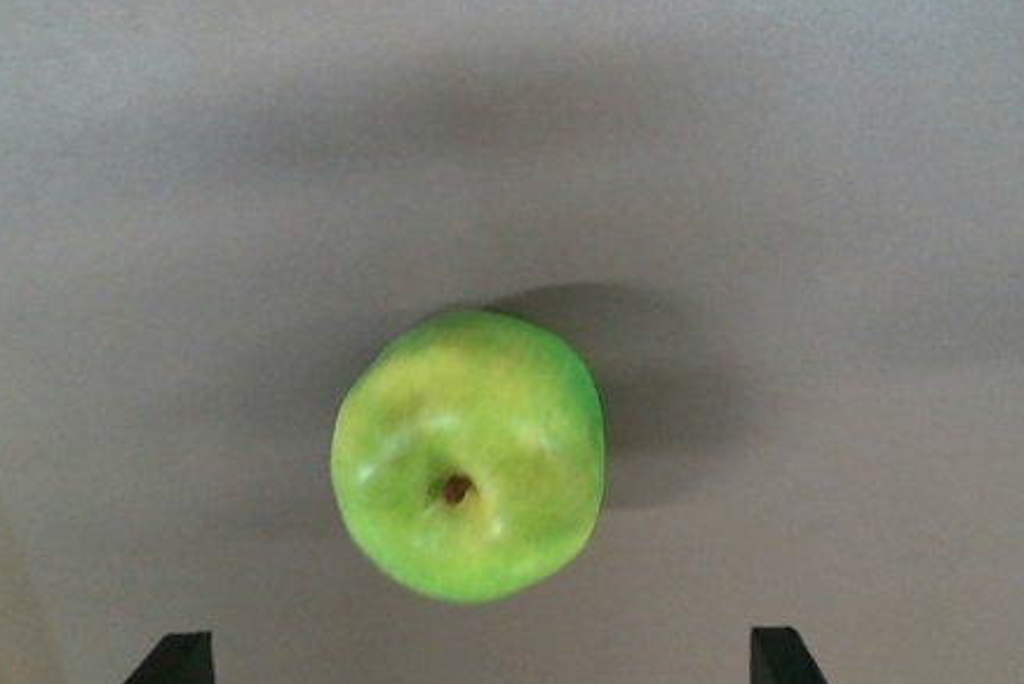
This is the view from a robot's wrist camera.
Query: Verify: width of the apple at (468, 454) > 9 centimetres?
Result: no
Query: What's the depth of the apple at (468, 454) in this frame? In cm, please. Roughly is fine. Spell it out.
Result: twenty-four centimetres
